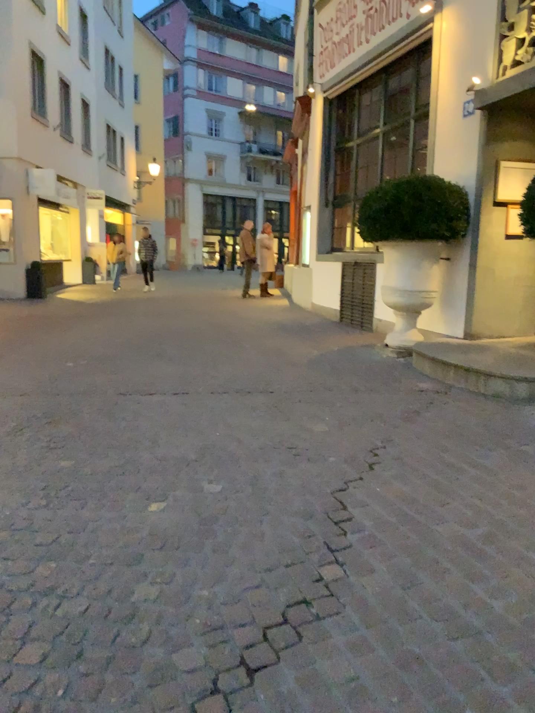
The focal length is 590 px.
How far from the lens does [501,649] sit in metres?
1.79

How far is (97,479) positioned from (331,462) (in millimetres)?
1293

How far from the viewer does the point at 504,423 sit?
3785 millimetres

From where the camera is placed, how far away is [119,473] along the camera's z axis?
330 centimetres

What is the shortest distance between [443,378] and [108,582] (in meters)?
3.29

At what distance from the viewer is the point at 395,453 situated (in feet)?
11.1

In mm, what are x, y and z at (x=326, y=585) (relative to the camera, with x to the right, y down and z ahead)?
(220, 870, 2182)

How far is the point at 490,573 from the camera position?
2.18 m

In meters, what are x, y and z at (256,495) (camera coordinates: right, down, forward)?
(-0.05, 0.73, 2.94)

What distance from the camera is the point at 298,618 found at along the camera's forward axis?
201cm

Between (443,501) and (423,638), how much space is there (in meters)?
0.99

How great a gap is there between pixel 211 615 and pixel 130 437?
198 cm

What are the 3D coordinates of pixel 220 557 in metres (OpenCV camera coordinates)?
(-0.19, 0.85, 2.41)

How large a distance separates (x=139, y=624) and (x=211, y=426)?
202 centimetres

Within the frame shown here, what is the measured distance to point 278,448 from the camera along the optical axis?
3.56 metres

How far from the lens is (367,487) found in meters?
2.96

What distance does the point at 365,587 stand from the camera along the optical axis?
2148 millimetres

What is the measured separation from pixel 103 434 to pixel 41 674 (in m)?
2.22
